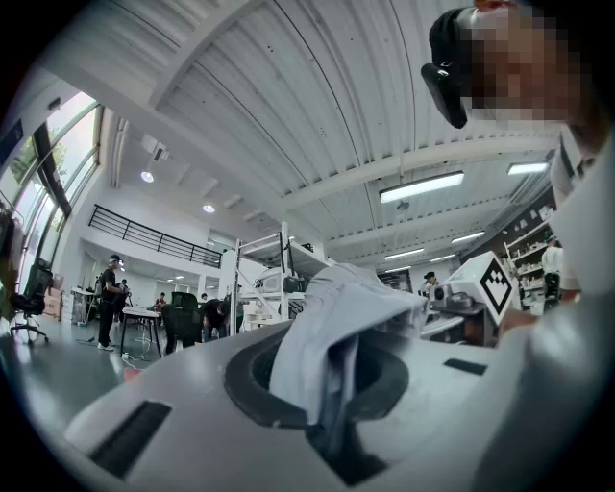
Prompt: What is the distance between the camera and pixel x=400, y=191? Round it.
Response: Around 1.55 m

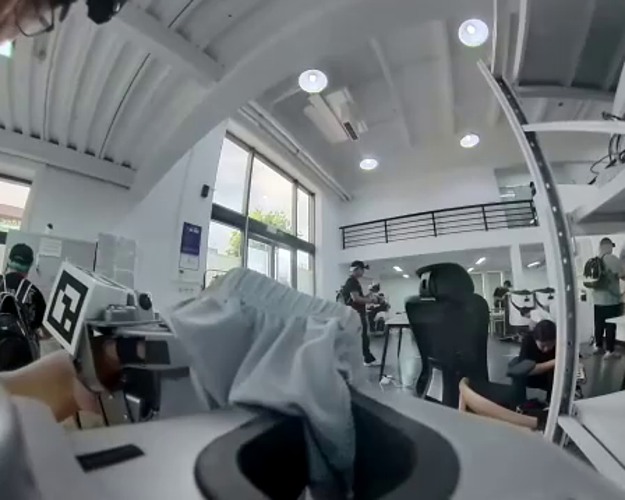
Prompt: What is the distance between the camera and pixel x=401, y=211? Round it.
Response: Around 6.04 m

